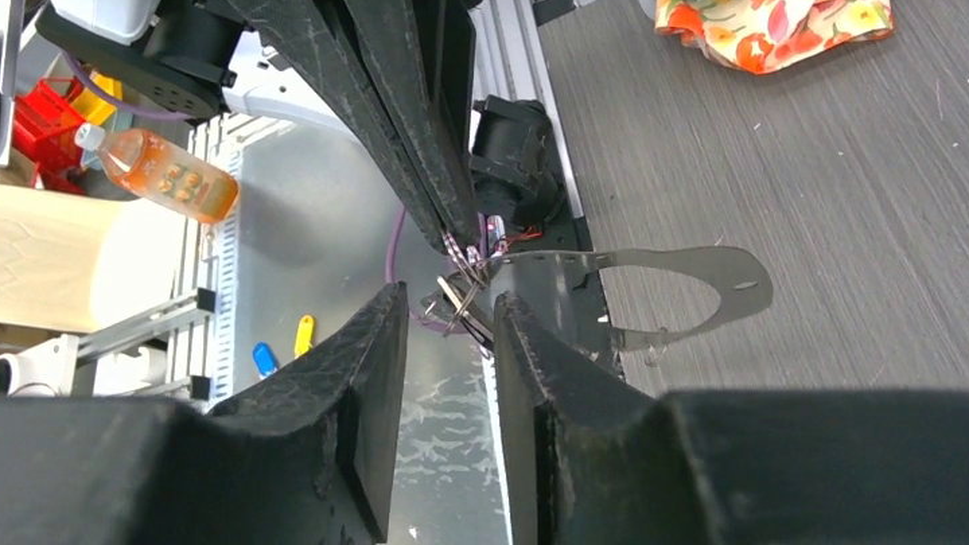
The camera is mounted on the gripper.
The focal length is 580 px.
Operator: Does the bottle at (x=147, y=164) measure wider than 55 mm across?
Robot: yes
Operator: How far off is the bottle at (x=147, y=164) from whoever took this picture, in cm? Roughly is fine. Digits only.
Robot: 71
